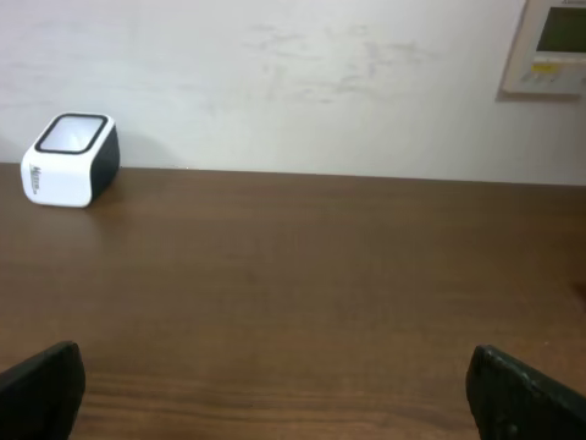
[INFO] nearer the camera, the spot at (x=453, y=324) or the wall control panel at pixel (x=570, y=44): the spot at (x=453, y=324)
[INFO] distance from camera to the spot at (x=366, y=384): 30.1 cm
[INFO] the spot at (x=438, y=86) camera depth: 59.0 cm
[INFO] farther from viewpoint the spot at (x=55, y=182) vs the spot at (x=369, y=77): the spot at (x=369, y=77)
